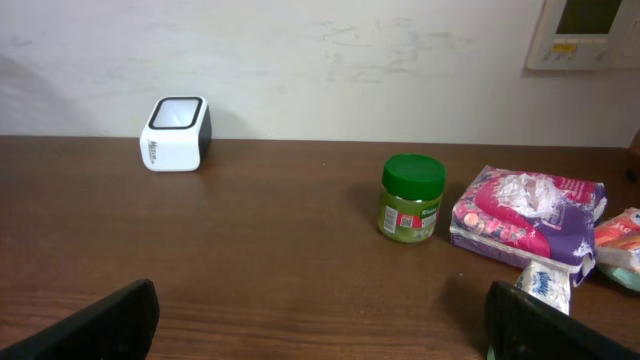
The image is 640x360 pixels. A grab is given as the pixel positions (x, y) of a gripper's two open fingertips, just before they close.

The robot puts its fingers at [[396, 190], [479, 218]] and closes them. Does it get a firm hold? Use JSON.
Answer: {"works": false, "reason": "finger_hits_object"}

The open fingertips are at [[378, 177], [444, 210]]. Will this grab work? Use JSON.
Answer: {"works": true}

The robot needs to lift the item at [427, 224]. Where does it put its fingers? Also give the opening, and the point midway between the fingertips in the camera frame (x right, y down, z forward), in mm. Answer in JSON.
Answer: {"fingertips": [[372, 183], [451, 197]], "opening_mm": 86, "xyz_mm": [105, 13, 362]}

